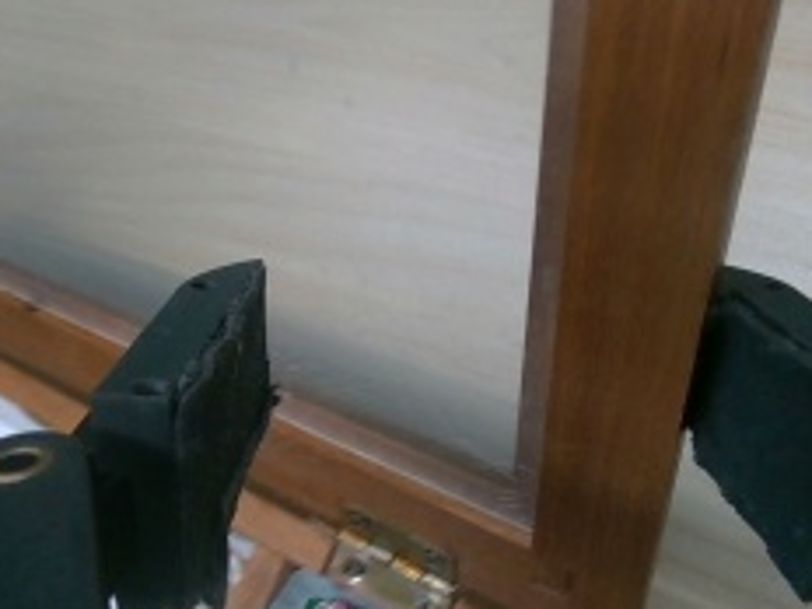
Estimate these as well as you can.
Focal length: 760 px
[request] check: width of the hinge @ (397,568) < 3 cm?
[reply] yes
